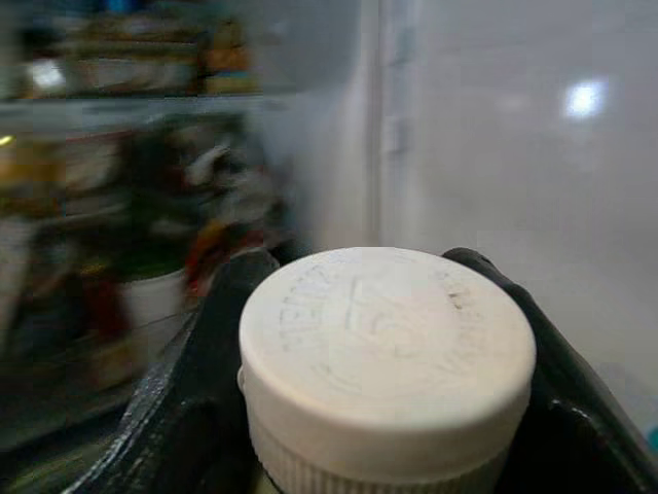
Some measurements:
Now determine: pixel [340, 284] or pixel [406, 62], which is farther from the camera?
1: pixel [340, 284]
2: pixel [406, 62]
2
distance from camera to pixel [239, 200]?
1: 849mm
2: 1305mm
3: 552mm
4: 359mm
3
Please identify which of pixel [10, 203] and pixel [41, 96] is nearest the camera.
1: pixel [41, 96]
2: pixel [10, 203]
1
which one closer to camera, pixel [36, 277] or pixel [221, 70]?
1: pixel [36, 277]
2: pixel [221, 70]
1
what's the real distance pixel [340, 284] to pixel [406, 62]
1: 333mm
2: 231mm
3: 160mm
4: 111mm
1
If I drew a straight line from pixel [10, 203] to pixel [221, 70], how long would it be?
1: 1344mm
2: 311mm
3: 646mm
2
